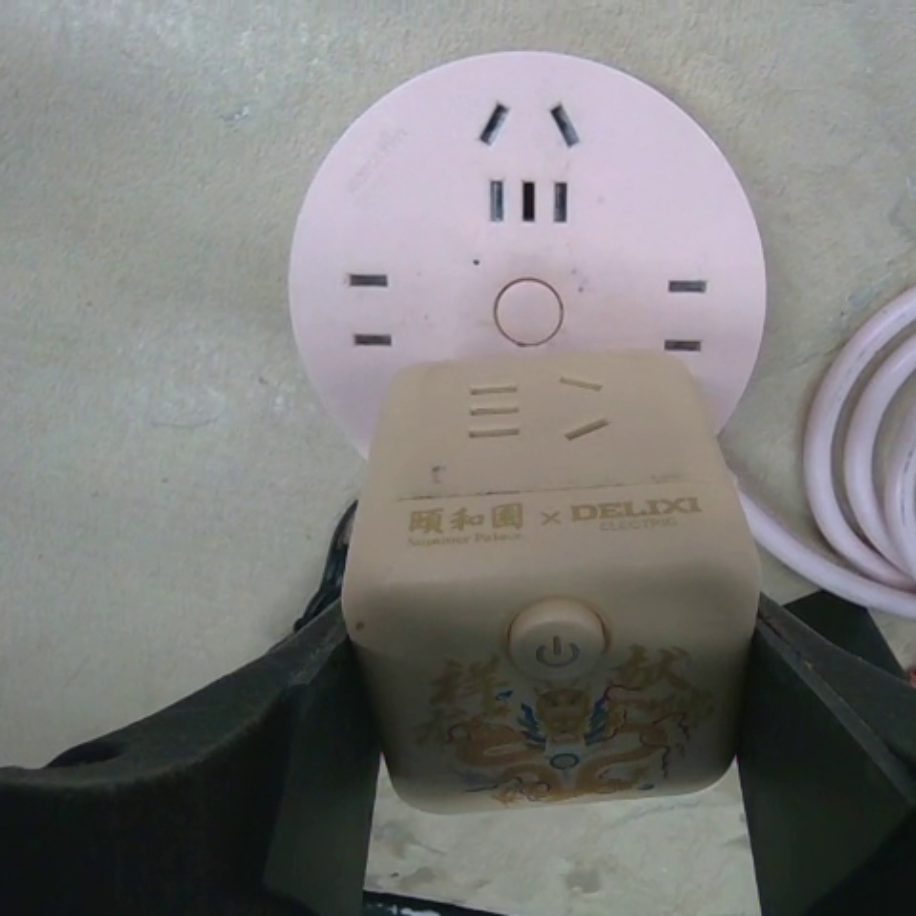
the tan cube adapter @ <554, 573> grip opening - 2.2 inches
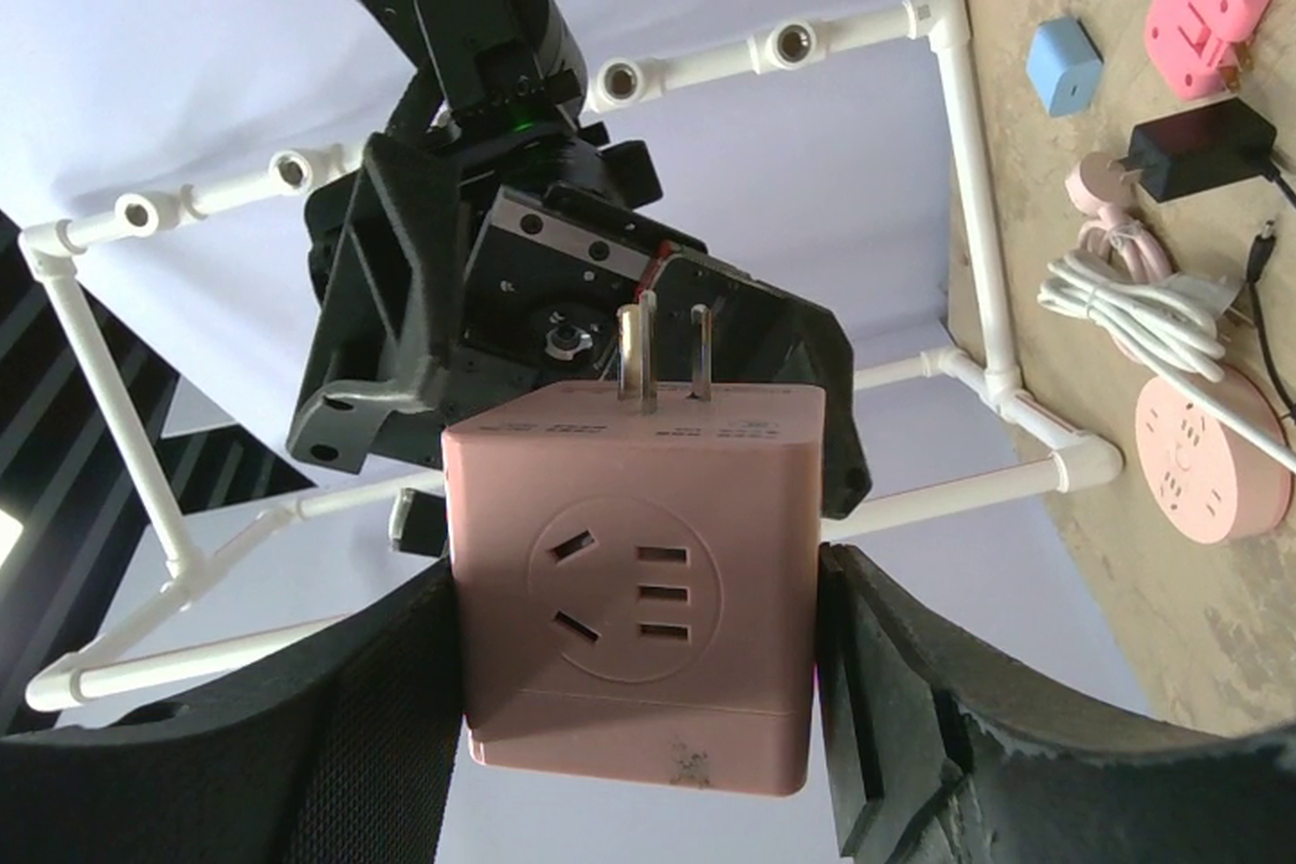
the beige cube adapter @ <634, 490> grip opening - 2.2 inches
